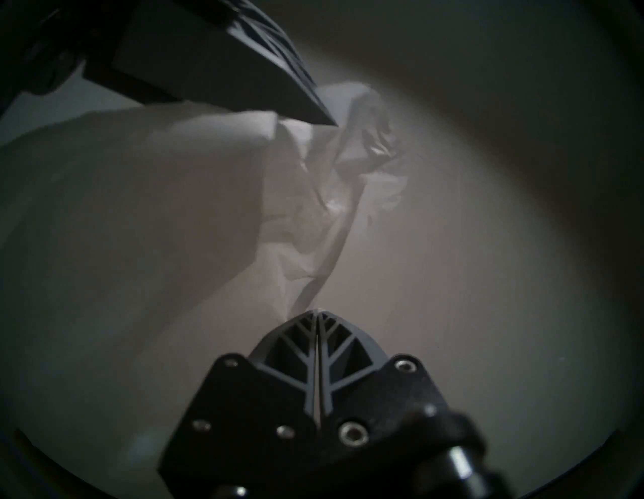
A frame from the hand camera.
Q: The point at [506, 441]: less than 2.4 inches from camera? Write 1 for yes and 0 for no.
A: 0
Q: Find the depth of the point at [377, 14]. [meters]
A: The point at [377, 14] is at a depth of 0.504 meters.
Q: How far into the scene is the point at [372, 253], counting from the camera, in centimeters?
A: The point at [372, 253] is at a depth of 21.9 centimeters.
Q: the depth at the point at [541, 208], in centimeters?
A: Along the camera's viewing axis, the point at [541, 208] is 49.8 centimeters out.
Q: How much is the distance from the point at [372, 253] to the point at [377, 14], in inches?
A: The vector from the point at [372, 253] to the point at [377, 14] has a length of 25.8 inches.
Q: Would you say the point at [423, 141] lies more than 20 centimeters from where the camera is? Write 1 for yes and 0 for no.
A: 1
